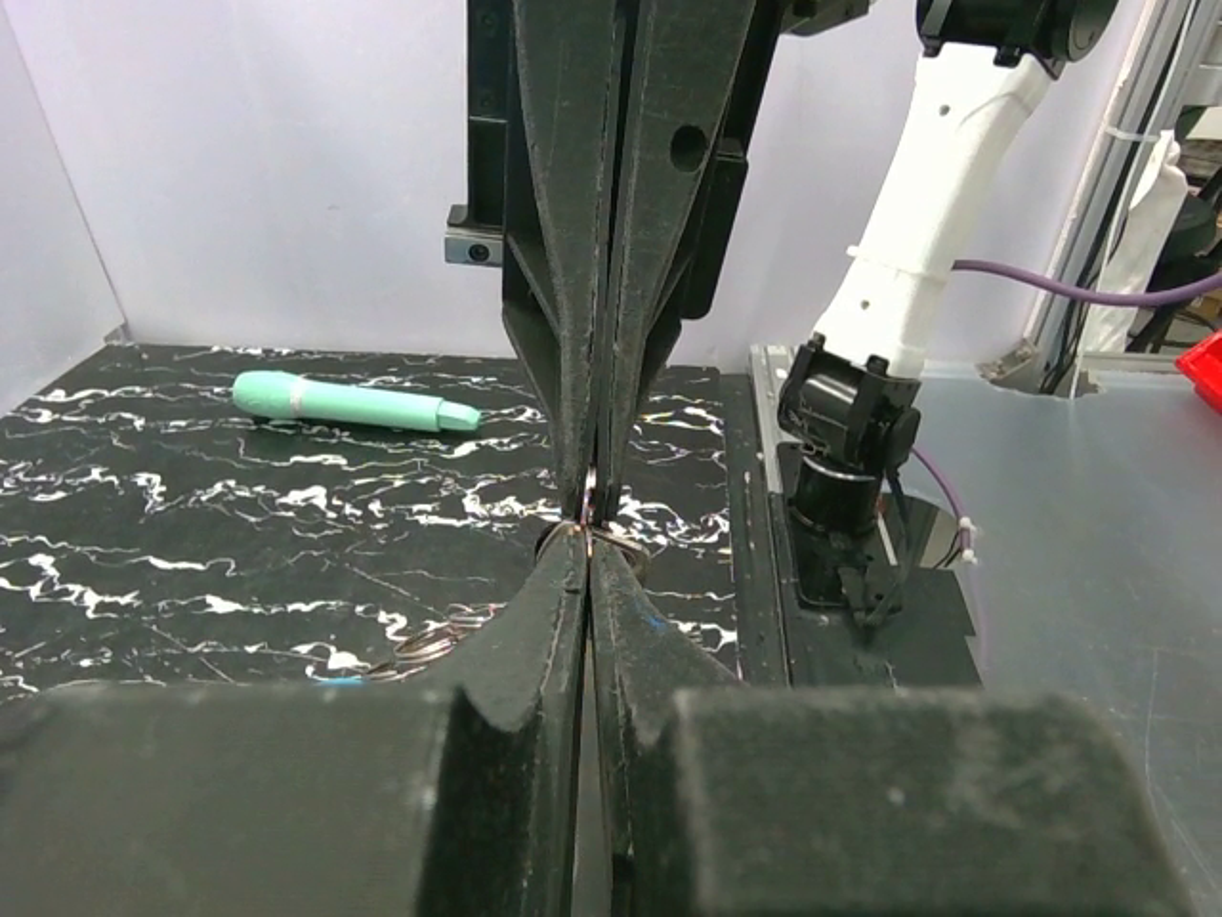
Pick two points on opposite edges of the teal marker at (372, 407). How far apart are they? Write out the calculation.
Physical size: about 23.7 cm
Opposite edges: (233, 388), (479, 423)
Size in pixels = sqrt((479 - 233)^2 + (423 - 388)^2) = 248 px
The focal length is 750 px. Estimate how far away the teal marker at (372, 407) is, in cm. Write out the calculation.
Distance = focal length * physical size / size in pixels = 750 * 23.7 / 248 = 71.7 cm
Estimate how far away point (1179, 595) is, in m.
0.530
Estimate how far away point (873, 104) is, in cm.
67.9
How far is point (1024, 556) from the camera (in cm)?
56.3
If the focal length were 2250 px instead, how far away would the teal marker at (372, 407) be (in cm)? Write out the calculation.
Distance = focal length * physical size / size in pixels = 2250 * 23.7 / 248 = 215.0 cm
